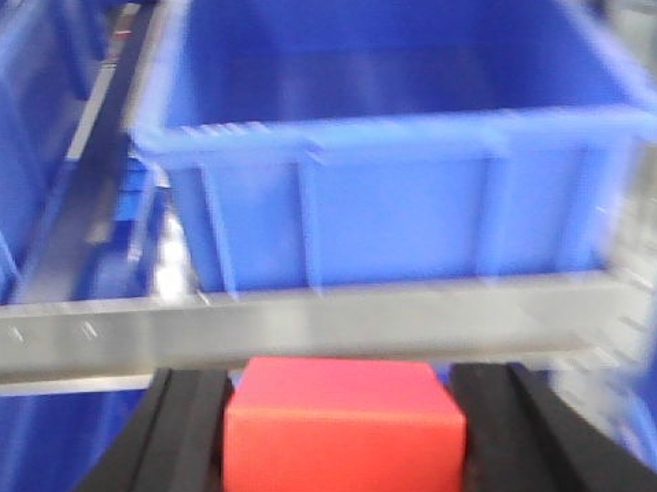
Q1. Give the pixel coordinates of an open blue crate.
A1. [391, 99]

Q2. How far is point [281, 313] located from point [517, 139]? I need it in centimeters.
A2. 22.8 cm

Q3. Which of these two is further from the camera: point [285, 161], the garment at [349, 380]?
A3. garment not found

Q4. Locate the red cube and estimate the distance from the camera (centimeters).
A4. [344, 469], 9.6 cm

